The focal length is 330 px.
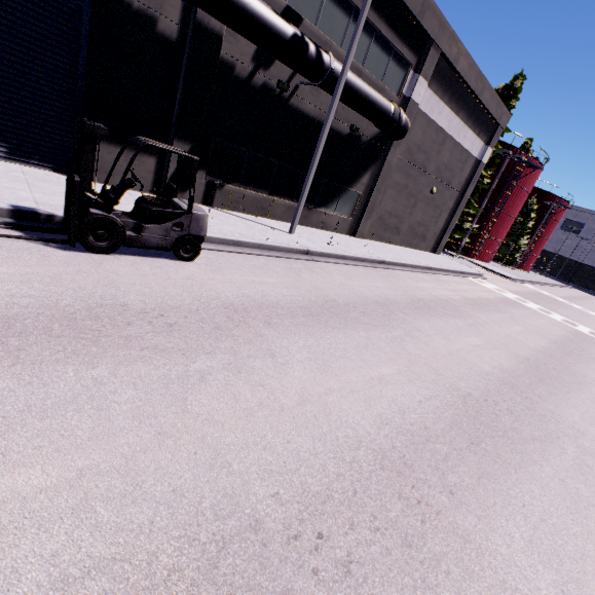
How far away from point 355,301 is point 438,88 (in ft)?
51.6

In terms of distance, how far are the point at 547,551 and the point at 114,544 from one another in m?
4.18

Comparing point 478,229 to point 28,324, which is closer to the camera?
point 28,324

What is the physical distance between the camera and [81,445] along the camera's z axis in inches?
112

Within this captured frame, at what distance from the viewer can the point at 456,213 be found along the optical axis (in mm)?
25678

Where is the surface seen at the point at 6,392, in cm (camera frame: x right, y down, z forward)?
(-267, 87, 310)

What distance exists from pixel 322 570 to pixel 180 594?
105 cm

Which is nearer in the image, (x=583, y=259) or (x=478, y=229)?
(x=478, y=229)

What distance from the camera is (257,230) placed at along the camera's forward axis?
11915 millimetres

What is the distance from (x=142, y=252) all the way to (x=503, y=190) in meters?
40.6

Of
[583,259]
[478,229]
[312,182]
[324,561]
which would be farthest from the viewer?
[583,259]

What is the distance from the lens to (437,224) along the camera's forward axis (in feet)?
82.2

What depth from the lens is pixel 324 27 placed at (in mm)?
12580

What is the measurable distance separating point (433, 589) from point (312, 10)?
15.9 metres

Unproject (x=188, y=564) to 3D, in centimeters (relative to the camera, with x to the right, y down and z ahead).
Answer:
(-76, 188, 230)

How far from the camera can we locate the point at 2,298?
431 centimetres

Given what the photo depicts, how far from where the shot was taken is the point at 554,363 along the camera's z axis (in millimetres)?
10029

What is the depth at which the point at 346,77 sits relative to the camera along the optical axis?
1235 cm

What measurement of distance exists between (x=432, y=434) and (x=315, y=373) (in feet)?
6.12

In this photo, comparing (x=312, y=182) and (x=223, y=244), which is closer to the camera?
(x=223, y=244)

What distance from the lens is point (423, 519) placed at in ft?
10.7

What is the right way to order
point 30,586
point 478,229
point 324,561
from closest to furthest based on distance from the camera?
point 30,586 → point 324,561 → point 478,229

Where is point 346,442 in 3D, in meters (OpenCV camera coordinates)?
(0.60, 1.74, 3.91)
